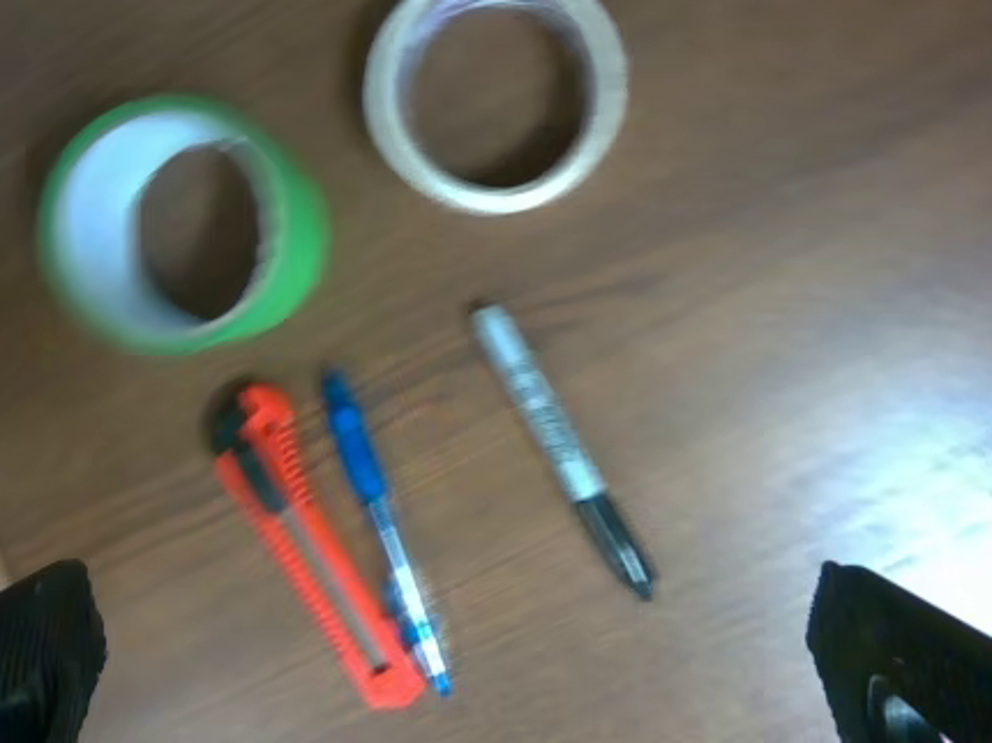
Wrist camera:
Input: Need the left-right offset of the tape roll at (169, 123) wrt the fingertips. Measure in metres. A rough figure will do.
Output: left by 0.11 metres
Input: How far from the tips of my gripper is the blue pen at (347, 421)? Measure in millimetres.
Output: 216 millimetres
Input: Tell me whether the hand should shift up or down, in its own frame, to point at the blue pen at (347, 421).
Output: down
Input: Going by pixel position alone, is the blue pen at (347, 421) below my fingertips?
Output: no
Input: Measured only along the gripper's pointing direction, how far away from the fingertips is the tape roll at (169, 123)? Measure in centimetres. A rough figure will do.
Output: 20 centimetres
